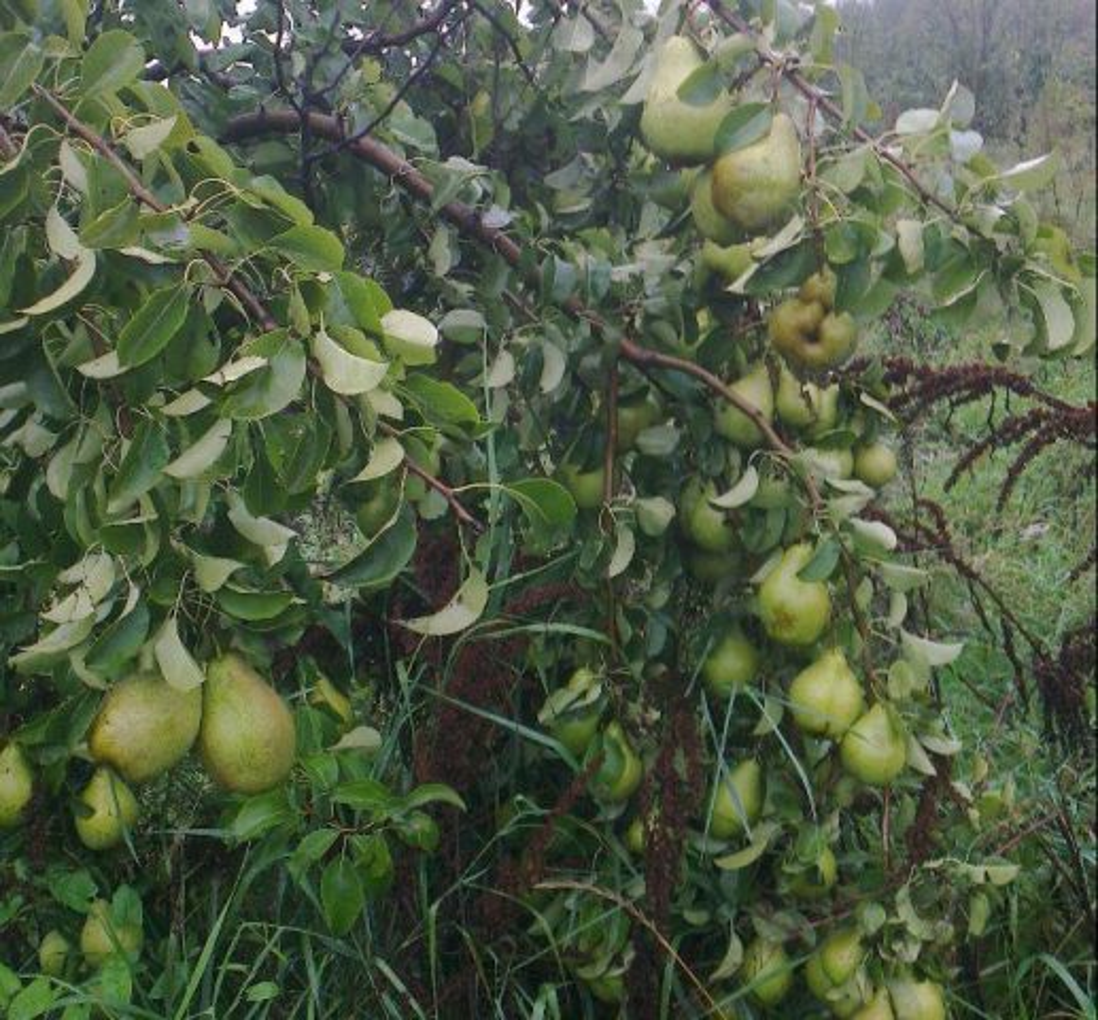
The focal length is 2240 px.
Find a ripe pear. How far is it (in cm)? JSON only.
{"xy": [245, 727], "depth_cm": 146.2}
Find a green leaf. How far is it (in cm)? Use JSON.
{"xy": [139, 466], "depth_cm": 135.9}
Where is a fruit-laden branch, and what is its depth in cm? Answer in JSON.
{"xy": [495, 243], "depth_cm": 190.1}
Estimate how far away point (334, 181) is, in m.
2.058
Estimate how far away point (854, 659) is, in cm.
175.2
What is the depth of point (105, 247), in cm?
133.1
